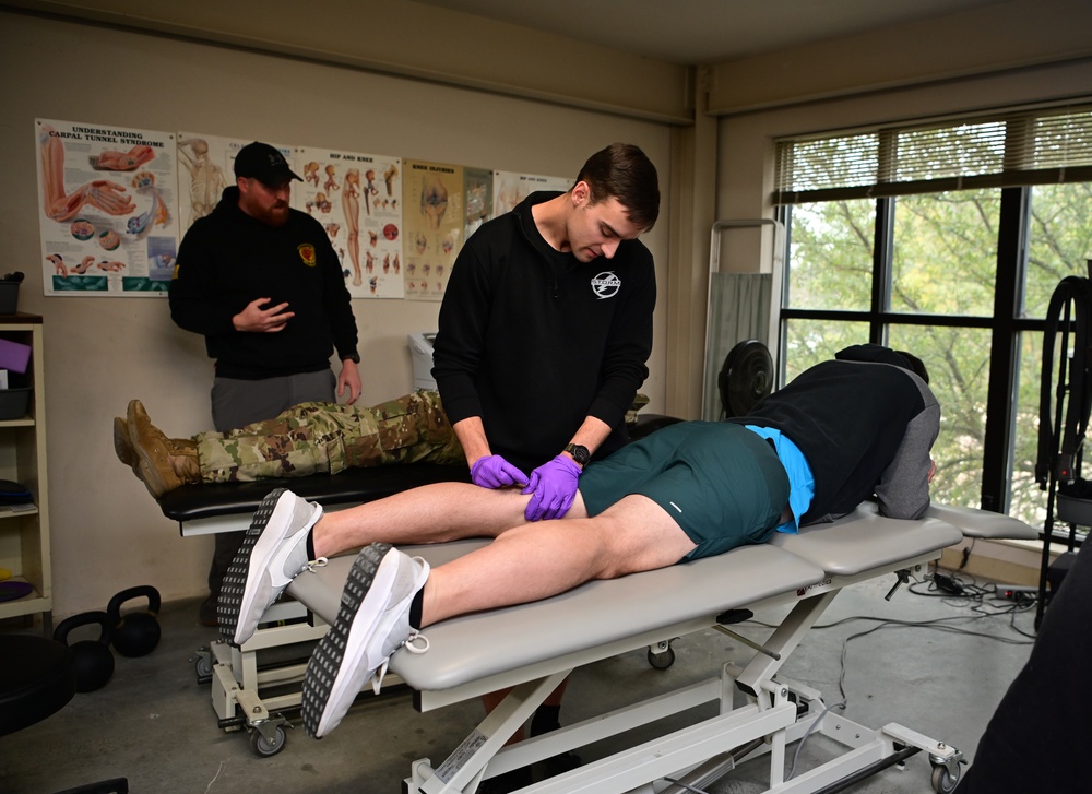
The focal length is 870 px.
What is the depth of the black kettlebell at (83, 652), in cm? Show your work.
Edges: (84, 612), (84, 693)
Actual size ≈ 22.4 cm
Apparent size = 693 - 612 = 81 px
Distance = focal length · actual size / apparent size = 870 · 22.4 / 81 = 240.6 cm
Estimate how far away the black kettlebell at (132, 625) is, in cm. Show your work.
Edges: (134, 586), (134, 657)
Actual size ≈ 21.7 cm
Apparent size = 657 - 586 = 71 px
Distance = focal length · actual size / apparent size = 870 · 21.7 / 71 = 265.9 cm
